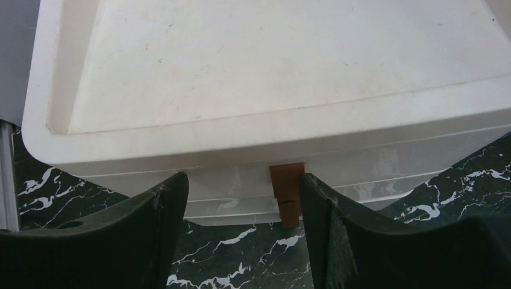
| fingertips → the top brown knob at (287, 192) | 3.2 centimeters. |
